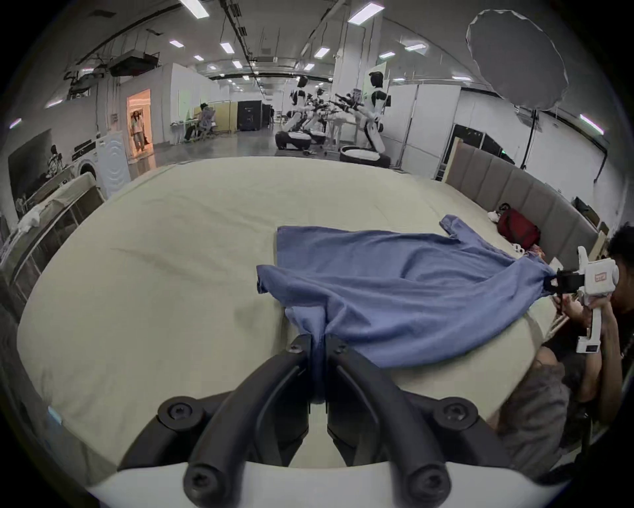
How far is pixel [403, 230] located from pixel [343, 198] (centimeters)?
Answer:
20.1 centimetres.
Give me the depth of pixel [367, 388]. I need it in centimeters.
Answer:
6.3 centimetres.
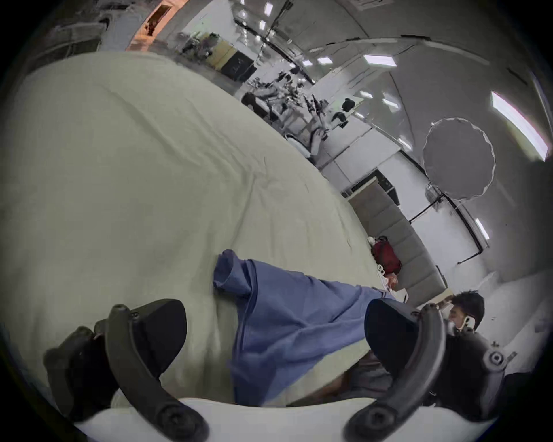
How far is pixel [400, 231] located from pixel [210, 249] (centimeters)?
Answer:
130.0 centimetres.
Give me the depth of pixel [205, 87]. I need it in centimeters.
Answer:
52.1 centimetres.
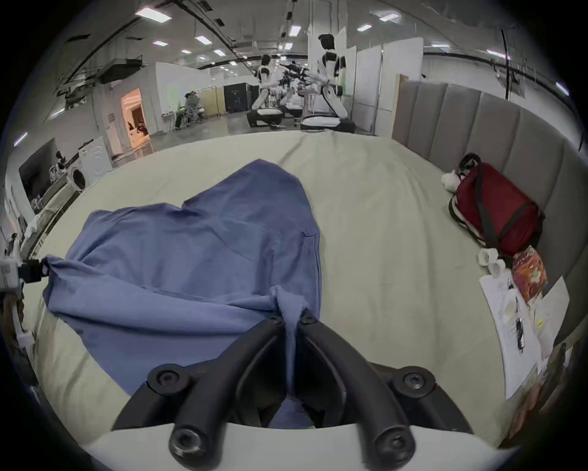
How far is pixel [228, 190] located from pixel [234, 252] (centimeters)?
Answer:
12.0 centimetres.
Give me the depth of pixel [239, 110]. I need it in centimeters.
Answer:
594.2 centimetres.
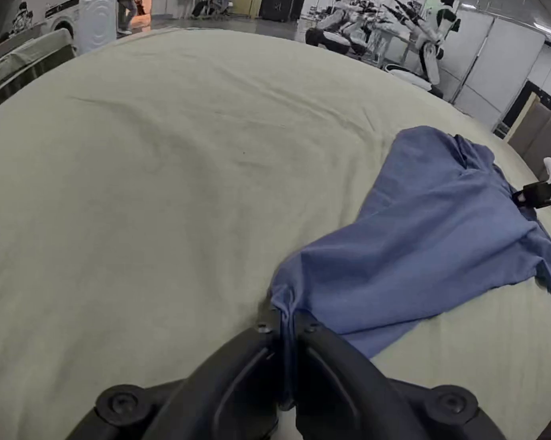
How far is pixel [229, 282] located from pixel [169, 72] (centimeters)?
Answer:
36.7 centimetres.
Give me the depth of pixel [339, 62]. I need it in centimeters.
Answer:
59.0 centimetres.
